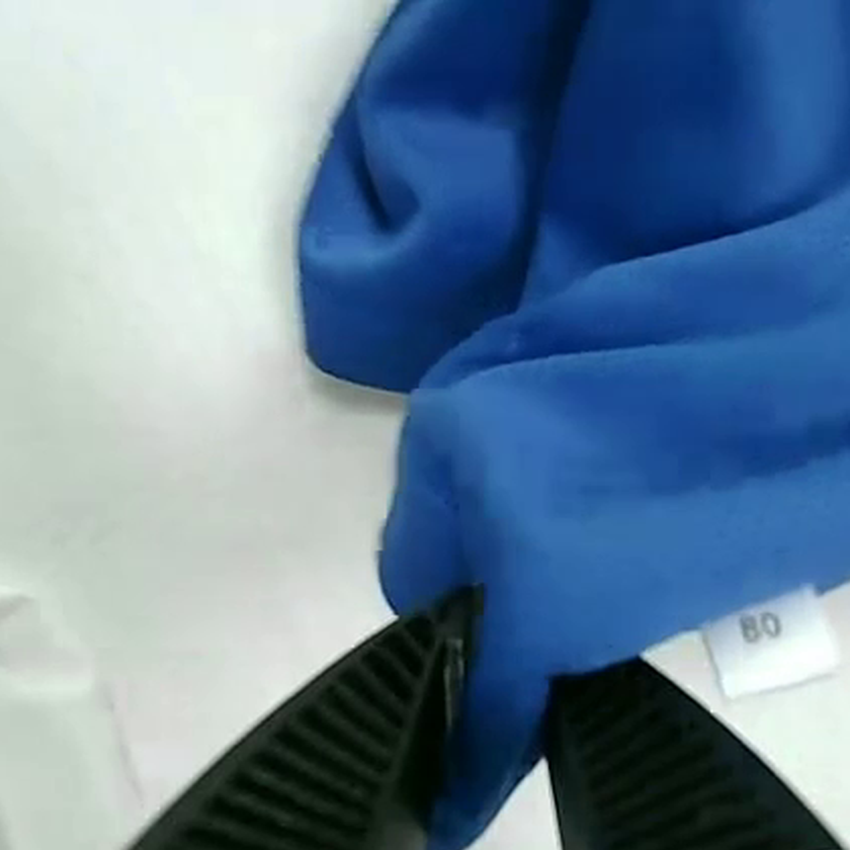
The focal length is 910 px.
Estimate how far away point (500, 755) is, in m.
0.121
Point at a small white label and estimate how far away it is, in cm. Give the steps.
Pixel: (768, 638)
Endpoints: (714, 667), (830, 625)
Apparent size = sqrt((830 - 714)^2 + (667 - 625)^2) = 123 px
True size: about 2.6 cm
Depth = focal length * true size / apparent size = 910 * 2.6 / 123 = 19.2 cm
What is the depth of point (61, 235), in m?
0.199
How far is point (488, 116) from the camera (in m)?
0.166
